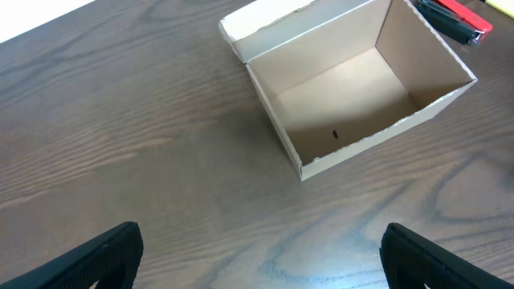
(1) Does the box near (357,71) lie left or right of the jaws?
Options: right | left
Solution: right
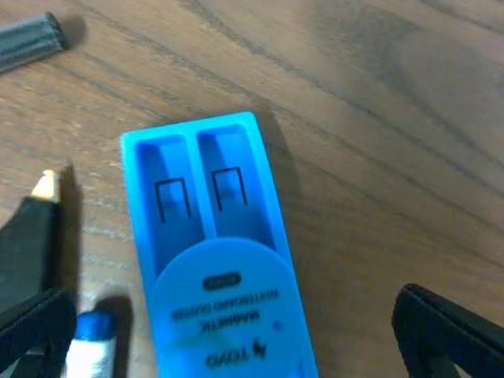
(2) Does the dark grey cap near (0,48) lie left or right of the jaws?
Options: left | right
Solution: left
